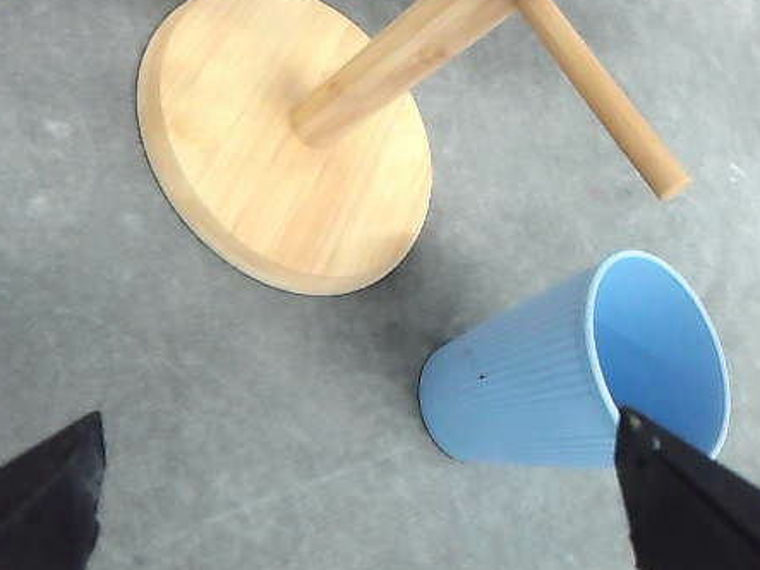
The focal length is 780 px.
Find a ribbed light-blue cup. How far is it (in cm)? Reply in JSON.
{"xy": [532, 387], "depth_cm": 28.9}
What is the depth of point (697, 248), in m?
0.547
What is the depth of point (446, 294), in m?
0.392
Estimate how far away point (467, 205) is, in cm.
42.4
